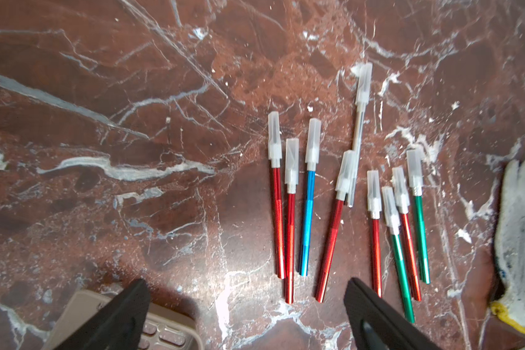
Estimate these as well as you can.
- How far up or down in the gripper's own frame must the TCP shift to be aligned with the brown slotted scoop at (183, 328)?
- 74mm down
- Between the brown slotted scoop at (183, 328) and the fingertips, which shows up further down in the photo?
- The brown slotted scoop at (183, 328)
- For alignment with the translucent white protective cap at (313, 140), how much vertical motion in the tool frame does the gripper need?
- 22mm up
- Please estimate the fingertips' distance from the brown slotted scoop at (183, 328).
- Roughly 90mm
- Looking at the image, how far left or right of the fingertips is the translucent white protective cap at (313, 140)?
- 64mm to the right
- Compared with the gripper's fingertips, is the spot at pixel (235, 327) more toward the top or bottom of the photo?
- Bottom
